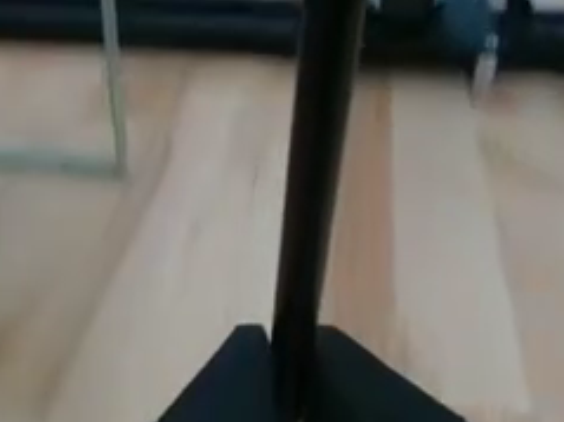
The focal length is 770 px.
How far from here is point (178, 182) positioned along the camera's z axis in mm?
377

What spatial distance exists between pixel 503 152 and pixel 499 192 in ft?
0.146

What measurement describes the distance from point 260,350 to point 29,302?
223 mm

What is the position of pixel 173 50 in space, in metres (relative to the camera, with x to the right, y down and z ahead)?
(-0.077, -0.112, 0.532)

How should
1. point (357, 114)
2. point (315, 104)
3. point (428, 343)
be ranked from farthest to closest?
point (357, 114), point (428, 343), point (315, 104)

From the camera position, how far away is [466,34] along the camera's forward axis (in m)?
0.497

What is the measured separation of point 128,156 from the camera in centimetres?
40.0

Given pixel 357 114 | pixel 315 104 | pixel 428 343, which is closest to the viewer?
pixel 315 104

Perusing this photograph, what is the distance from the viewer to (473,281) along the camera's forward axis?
31.7cm

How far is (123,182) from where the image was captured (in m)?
0.375

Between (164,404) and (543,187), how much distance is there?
226 mm

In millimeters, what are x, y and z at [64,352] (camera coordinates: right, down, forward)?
(-79, 52, 272)

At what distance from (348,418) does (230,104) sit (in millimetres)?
390

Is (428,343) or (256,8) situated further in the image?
(256,8)

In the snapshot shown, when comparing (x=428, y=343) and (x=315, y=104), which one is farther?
(x=428, y=343)

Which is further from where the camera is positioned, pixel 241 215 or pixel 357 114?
pixel 357 114

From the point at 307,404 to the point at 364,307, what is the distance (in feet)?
0.676

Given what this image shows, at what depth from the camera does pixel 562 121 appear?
0.449 metres

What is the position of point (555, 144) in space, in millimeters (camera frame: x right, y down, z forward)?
(145, -35, 423)

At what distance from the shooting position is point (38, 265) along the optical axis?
31.5 cm

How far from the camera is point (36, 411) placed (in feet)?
0.810

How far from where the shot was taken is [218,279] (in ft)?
1.023
